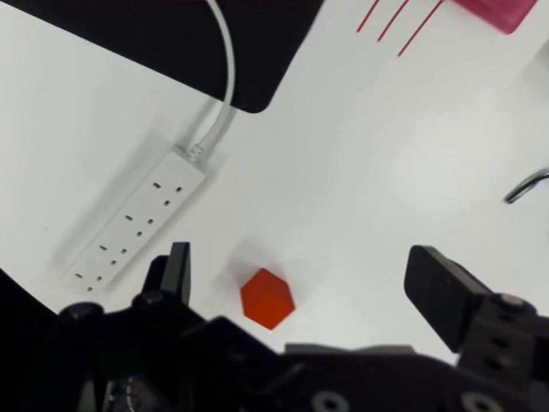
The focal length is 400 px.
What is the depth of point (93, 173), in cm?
45.7
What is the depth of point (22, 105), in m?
0.414
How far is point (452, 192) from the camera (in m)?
0.496
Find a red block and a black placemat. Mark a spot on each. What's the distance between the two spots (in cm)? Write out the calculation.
Red block: at (267, 299), depth ~ 50.1 cm
Black placemat: at (155, 35), depth ~ 38.7 cm
Gap in the image plane ~ 30.8 cm
Depth gap = 50.1 - 38.7 = 11.4 cm
Distance = sqrt(gap in the image plane**2 + depth gap**2) = sqrt(30.8**2 + 11.4**2) = 32.8 cm
